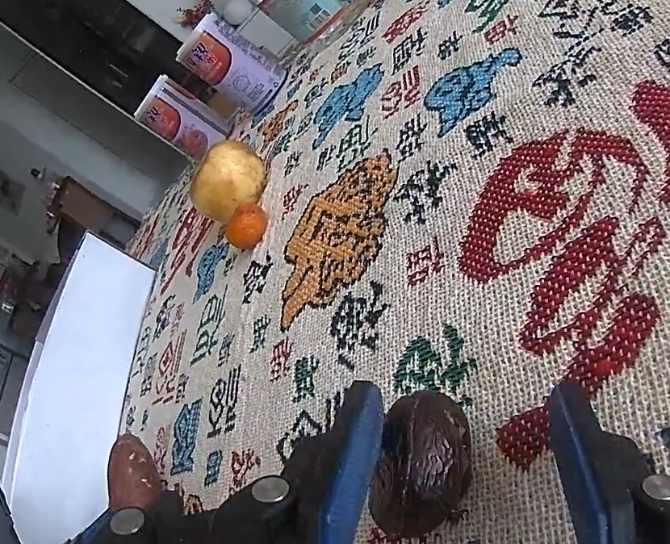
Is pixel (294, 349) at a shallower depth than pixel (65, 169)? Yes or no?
yes
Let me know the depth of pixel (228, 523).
0.074 m, roughly.
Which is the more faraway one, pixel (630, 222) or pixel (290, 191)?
Pixel (290, 191) sits farther back.
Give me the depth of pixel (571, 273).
0.136 m, roughly.
